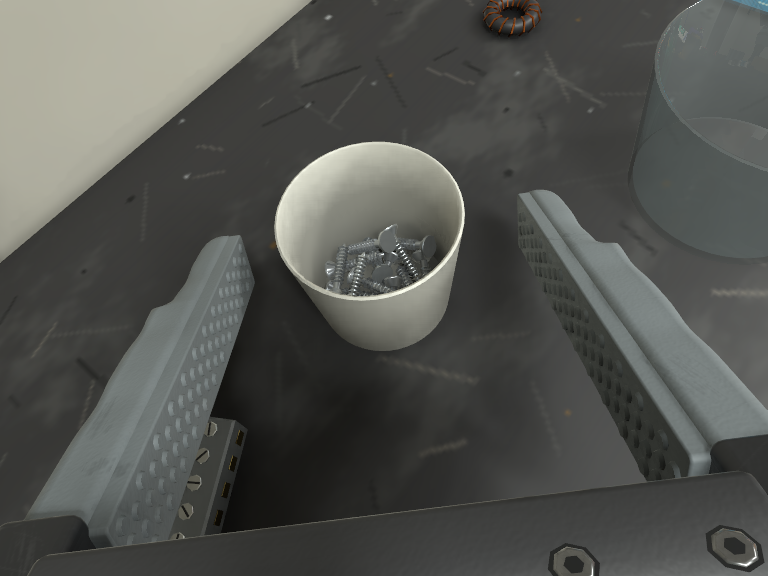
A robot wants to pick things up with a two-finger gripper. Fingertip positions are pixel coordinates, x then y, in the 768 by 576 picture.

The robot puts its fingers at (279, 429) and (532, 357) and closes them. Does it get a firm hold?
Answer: No

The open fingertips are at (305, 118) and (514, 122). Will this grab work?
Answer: No

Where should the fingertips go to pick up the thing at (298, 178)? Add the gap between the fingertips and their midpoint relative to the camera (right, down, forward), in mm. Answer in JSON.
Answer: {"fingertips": [[265, 294], [494, 244]], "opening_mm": 75, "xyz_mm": [-1, -6, 178]}

